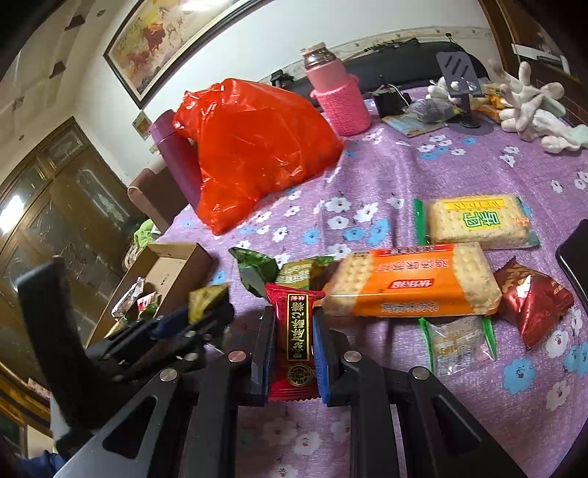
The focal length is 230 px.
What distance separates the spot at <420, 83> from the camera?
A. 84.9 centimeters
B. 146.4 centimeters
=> A. 84.9 centimeters
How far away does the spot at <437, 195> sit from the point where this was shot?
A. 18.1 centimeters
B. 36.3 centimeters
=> A. 18.1 centimeters
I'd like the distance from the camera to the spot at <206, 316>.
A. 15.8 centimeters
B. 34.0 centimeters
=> A. 15.8 centimeters
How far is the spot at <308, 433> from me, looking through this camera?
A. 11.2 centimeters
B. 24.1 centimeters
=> A. 11.2 centimeters
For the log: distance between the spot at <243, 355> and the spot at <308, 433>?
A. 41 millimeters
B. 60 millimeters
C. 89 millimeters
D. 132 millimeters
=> C. 89 millimeters
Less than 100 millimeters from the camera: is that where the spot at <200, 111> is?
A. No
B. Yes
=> A. No
